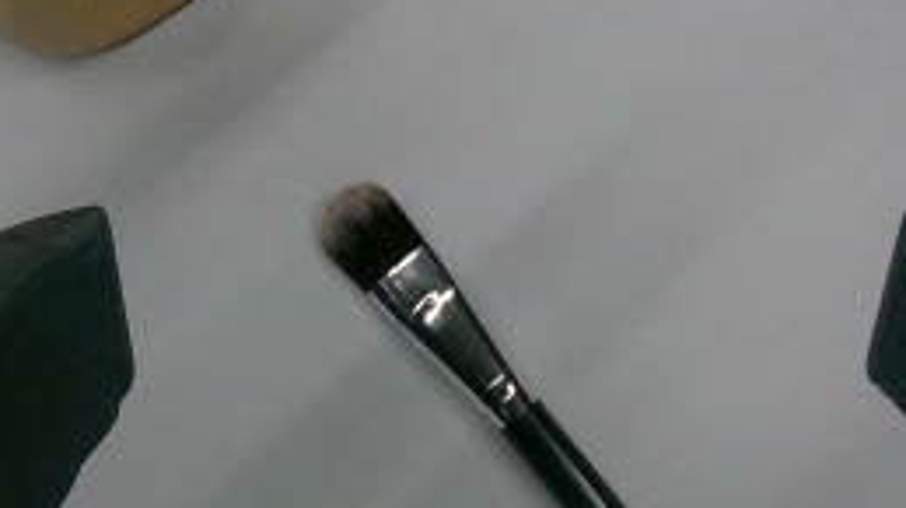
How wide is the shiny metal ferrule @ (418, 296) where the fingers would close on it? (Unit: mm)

Around 14 millimetres across.

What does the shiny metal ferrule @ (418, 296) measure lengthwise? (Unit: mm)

Roughly 47 millimetres.

